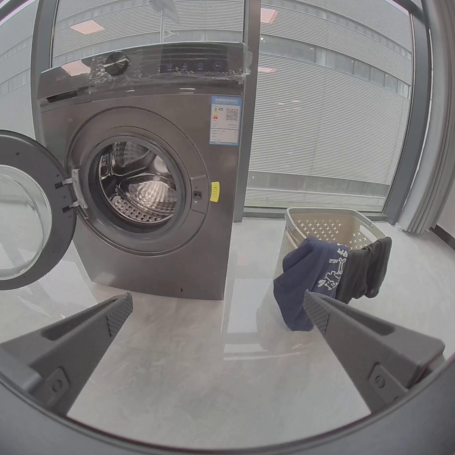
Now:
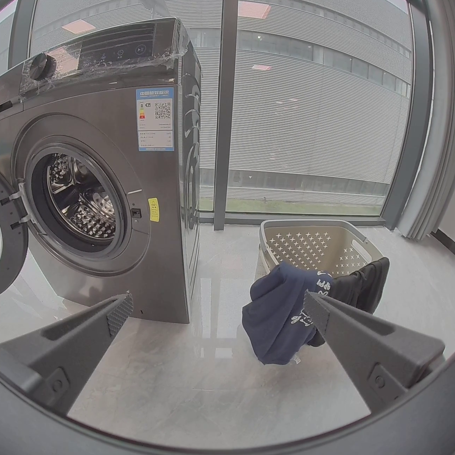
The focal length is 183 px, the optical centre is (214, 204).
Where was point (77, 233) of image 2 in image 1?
[125, 218]
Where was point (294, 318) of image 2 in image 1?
[320, 282]
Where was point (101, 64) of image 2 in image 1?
[183, 72]
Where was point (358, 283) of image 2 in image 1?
[368, 256]
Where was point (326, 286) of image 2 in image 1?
[345, 254]
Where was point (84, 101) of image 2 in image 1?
[163, 99]
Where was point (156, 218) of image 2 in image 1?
[215, 199]
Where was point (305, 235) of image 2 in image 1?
[321, 221]
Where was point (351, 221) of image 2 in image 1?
[358, 212]
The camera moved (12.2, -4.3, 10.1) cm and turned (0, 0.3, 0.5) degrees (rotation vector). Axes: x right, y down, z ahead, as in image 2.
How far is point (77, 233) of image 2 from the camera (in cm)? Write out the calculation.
Same point in image 1: (125, 218)
Lens distortion: too large to triangulate
Depth by eye ≈ 49.8 cm
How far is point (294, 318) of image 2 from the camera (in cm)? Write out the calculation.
Same point in image 1: (320, 282)
Lens distortion: too large to triangulate
Depth by eye ≈ 37.0 cm
